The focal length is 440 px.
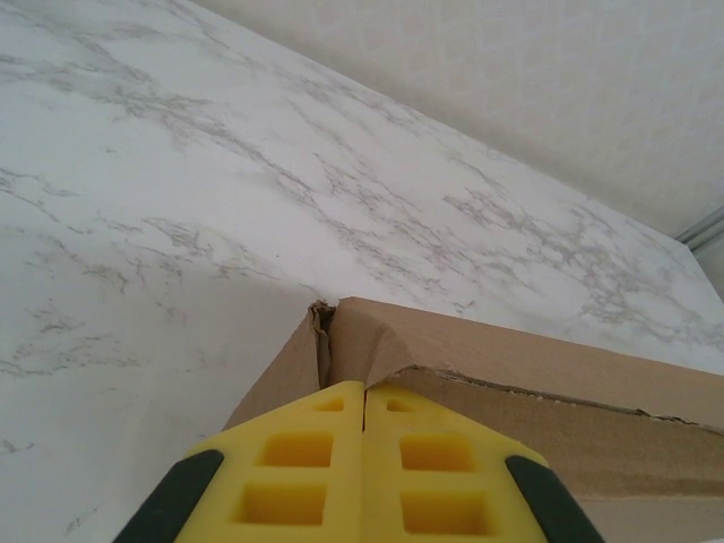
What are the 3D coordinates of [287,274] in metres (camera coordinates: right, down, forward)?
(-0.054, 0.004, 0.330)

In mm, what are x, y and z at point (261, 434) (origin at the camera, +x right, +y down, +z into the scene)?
(-16, 26, 70)

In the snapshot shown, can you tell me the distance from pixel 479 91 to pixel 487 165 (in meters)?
0.102

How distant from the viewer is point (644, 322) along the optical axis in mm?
544

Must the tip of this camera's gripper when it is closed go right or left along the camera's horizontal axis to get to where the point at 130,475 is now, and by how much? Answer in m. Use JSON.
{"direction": "left", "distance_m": 0.112}

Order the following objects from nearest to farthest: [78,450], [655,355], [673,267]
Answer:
[78,450]
[655,355]
[673,267]

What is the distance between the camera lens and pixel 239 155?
0.382 meters

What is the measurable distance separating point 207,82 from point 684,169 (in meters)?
0.728

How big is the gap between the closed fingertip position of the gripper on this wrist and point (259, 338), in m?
0.204

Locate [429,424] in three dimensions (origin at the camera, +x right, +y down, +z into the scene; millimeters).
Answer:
(11, 26, 73)

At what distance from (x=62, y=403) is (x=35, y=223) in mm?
115

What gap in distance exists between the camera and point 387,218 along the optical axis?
0.426 metres

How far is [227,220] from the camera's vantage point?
1.093 ft

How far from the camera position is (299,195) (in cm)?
38.7

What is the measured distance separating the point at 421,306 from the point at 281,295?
0.409ft

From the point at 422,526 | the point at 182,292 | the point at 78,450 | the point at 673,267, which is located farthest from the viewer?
the point at 673,267

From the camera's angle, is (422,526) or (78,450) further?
(78,450)

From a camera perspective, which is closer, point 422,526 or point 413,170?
point 422,526

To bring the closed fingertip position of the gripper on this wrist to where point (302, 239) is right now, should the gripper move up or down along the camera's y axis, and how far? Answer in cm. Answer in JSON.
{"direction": "up", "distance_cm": 5.4}

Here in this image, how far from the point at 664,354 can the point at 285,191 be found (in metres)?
0.480

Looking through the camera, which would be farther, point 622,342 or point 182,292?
point 622,342

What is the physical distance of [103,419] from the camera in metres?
0.220

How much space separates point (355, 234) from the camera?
39.1 cm

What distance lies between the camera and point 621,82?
58.7 cm

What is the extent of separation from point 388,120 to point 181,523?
53.9 cm

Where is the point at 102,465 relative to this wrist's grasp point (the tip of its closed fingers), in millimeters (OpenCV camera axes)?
(-124, 64, 114)

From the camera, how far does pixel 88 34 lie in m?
0.384
